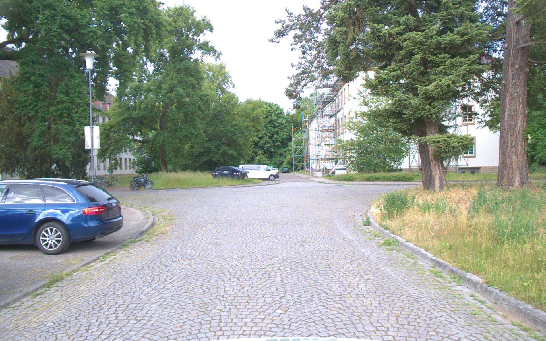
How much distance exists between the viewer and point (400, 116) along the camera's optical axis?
696 inches

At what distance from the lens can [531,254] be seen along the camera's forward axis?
6.32 m

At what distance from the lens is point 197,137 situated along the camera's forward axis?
6286 cm

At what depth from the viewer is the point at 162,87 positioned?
55664mm

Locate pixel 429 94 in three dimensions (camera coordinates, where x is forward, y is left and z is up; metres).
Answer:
(15.43, -5.12, 2.34)

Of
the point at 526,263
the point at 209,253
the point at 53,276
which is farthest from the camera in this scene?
the point at 209,253

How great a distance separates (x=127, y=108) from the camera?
2397 inches

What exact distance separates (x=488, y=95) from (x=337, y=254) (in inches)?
649

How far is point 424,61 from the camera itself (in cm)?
1643

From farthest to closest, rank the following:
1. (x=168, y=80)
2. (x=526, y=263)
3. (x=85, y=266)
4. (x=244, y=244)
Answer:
1. (x=168, y=80)
2. (x=244, y=244)
3. (x=85, y=266)
4. (x=526, y=263)

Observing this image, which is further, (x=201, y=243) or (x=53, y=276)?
(x=201, y=243)

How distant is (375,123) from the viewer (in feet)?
59.0

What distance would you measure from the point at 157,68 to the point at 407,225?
61564 millimetres

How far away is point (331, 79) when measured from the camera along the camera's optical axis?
21.7 meters

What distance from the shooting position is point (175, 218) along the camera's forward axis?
15896 millimetres

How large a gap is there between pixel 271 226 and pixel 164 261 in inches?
188

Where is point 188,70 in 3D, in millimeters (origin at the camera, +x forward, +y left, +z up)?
(63390, 12342, 12824)

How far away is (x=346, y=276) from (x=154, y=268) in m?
3.14

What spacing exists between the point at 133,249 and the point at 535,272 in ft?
25.1

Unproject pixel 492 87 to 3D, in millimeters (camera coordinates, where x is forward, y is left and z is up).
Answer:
(21033, -9829, 3527)

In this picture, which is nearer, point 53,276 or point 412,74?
point 53,276

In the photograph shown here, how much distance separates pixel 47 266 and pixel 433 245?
697 centimetres

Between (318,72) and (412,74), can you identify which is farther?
(318,72)
